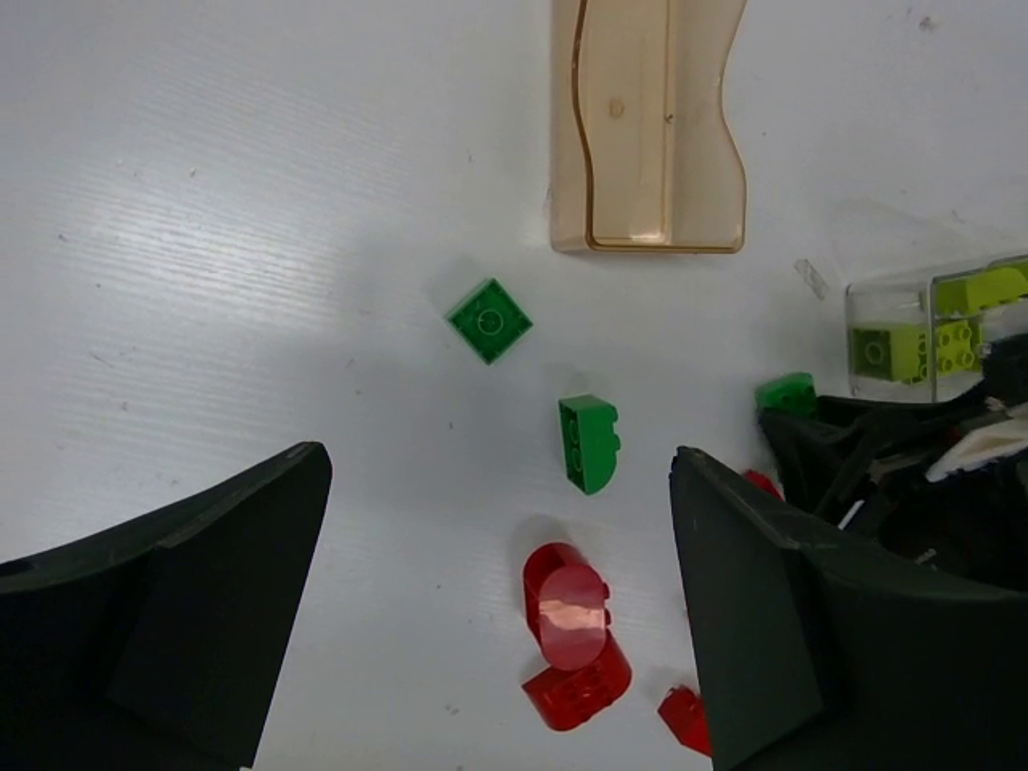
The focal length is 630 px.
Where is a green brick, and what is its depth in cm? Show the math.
Location: (487, 317)
Opposite edges: (468, 295), (510, 345)
Apparent size = √((510 − 468)² + (345 − 295)²) = 65 px
True size ≈ 3.3 cm
Depth = focal length × true size ÷ apparent size = 630 × 3.3 ÷ 65 = 32.0 cm
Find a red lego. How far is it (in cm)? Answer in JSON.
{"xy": [683, 713], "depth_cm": 38.6}
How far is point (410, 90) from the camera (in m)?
0.31
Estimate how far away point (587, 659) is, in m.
0.35
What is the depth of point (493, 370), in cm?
34.3
